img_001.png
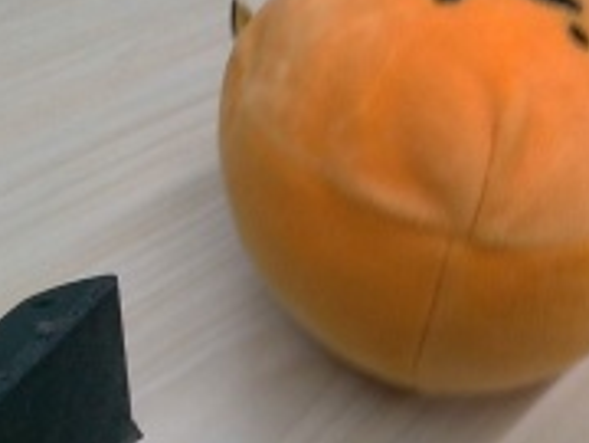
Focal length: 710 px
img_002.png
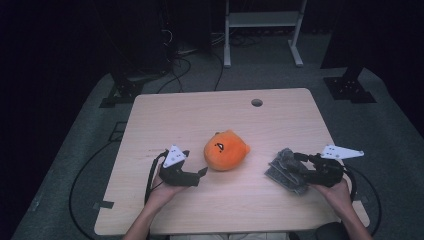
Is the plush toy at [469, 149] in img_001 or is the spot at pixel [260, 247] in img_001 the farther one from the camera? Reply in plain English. Looks like the spot at pixel [260, 247] in img_001.
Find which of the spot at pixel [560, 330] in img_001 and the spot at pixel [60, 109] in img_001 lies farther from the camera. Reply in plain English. That would be the spot at pixel [60, 109] in img_001.
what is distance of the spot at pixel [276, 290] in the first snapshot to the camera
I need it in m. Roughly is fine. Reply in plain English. 0.16m or so.
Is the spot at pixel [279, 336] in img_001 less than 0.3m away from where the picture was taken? yes
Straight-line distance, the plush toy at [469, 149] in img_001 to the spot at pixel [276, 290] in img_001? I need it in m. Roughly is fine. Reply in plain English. Best guess: 0.06m.
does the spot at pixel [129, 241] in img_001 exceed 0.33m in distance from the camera no
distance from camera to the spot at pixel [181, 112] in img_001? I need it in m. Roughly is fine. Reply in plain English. About 0.30m.
